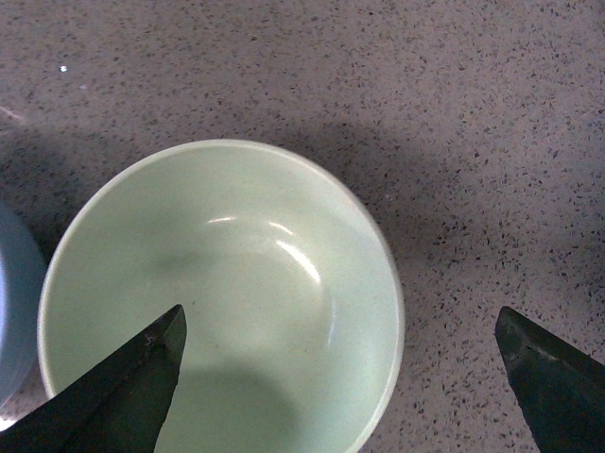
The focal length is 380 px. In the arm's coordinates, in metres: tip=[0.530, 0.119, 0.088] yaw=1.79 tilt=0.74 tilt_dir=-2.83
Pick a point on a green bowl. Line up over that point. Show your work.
Green bowl: at (233, 230)
Where the gripper would land: (332, 313)
Gap right in the image ≈ -0.045 m
Gap up in the image ≈ 0.037 m
Image right, in the arm's axes = (cos(yaw), sin(yaw)) = (cos(1.79), sin(1.79)) = (-0.217, 0.976)
Image up, in the arm's axes = (-sin(yaw), cos(yaw)) = (-0.976, -0.217)
Move = gap right × image right + gap up × image up = -0.045 × (-0.217, 0.976) + 0.037 × (-0.976, -0.217) = (-0.026, -0.052) m
New position = tip + move = (0.530, 0.119) + (-0.026, -0.052) = (0.504, 0.067) m
Length of the move = √((-0.026)² + (-0.052)²) = 0.058 m
Already lined up (within 0.02 m)? 0.058 ≥ 0.02, so no
